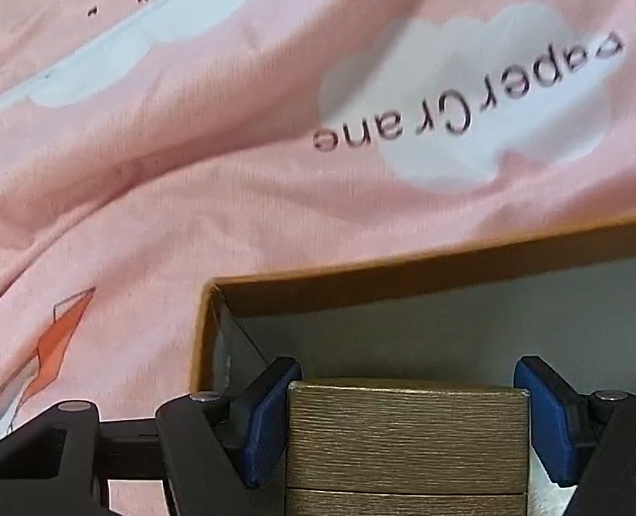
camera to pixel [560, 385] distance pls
Around 113 mm.
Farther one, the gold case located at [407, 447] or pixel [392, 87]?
I'd go with pixel [392, 87].
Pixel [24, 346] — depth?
Close to 241 mm.
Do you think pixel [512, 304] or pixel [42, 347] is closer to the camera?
Pixel [512, 304], it seems.
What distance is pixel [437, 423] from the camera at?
Somewhere near 118 mm.
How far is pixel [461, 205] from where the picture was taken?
Around 278 mm.
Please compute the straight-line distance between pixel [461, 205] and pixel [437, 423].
Roughly 175 mm.
